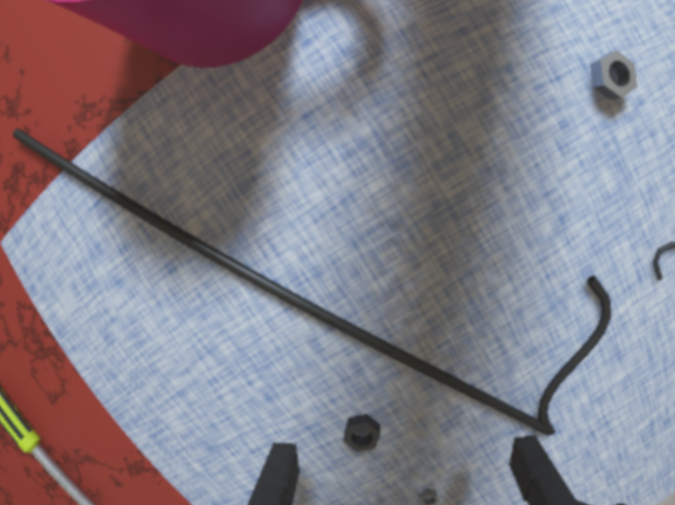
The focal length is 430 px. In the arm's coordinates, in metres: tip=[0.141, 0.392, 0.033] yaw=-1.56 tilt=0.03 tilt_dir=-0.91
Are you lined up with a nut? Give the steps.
Nut: at (361, 440)
Where the gripper would land: (396, 388)
Gap right in the picture ≈ -0.017 m
Gap up in the picture ≈ -0.027 m
Picture right, in the arm's axes = (cos(yaw), sin(yaw)) = (cos(-1.56), sin(-1.56)) = (0.011, -1.000)
Picture up, in the arm's axes = (-sin(yaw), cos(yaw)) = (1.000, 0.011)
Move = gap right × picture right + gap up × picture up = -0.017 × (0.011, -1.000) + (-0.027) × (1.000, 0.011) = (-0.027, 0.017) m
New position = tip + move = (0.141, 0.392) + (-0.027, 0.017) = (0.114, 0.409) m
Length of the move = √((-0.027)² + 0.017²) = 0.032 m
Lined up (within 0.02 m)? 0.032 ≥ 0.02, so no
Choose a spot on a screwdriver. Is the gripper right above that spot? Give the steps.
Screwdriver: at (30, 440)
Where the gripper would land: (396, 388)
Gap right in the picture ≈ -0.227 m
Gap up in the picture ≈ -0.049 m
Picture right, in the arm's axes = (cos(yaw), sin(yaw)) = (cos(-1.56), sin(-1.56)) = (0.011, -1.000)
Picture up, in the arm's axes = (-sin(yaw), cos(yaw)) = (1.000, 0.011)
Move = gap right × picture right + gap up × picture up = -0.227 × (0.011, -1.000) + (-0.049) × (1.000, 0.011) = (-0.051, 0.226) m
New position = tip + move = (0.141, 0.392) + (-0.051, 0.226) = (0.090, 0.618) m
Length of the move = √((-0.051)² + 0.226²) = 0.232 m
Lined up (within 0.02 m)? 0.232 ≥ 0.02, so no
